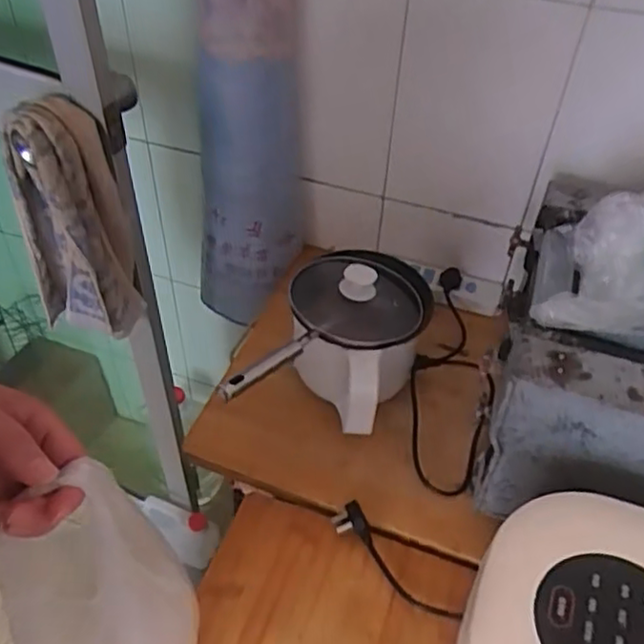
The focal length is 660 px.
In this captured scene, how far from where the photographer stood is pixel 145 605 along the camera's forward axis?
0.418 metres

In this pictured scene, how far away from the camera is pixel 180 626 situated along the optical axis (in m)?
0.464

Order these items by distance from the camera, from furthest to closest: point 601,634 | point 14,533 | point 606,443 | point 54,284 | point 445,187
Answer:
point 445,187 → point 54,284 → point 606,443 → point 601,634 → point 14,533

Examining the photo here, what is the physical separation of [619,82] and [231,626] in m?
0.748

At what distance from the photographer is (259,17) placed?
0.716 m

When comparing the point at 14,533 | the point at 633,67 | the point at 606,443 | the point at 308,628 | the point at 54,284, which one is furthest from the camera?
the point at 54,284

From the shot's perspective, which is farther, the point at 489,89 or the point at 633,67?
the point at 489,89

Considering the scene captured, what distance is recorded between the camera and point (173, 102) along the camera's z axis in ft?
2.884

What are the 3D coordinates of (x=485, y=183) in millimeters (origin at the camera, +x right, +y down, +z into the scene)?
(257, -218, 1045)

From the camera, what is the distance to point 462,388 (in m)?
0.854

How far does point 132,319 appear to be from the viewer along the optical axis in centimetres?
88.8

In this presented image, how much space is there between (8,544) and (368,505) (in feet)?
1.546

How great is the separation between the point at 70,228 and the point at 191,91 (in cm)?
25.8

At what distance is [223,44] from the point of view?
750mm

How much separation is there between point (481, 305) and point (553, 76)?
1.029 ft

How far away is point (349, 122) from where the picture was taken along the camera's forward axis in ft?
3.128

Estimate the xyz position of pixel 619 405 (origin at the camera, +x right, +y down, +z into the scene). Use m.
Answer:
(0.254, 0.072, 0.566)

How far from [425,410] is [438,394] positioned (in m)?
0.028

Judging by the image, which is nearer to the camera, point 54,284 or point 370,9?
point 370,9

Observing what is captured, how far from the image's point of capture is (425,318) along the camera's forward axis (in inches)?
30.79

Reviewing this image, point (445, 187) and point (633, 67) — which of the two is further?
point (445, 187)

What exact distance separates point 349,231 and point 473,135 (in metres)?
0.228

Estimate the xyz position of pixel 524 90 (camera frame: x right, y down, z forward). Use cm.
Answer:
(26.7, -30.6, 87.9)
